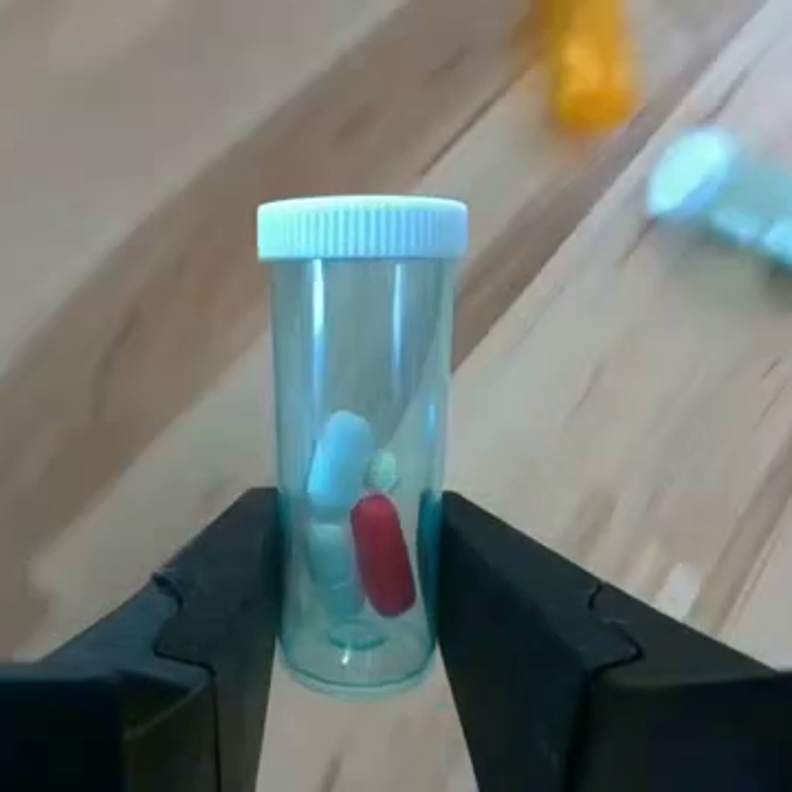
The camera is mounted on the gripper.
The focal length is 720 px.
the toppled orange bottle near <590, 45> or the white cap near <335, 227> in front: the white cap
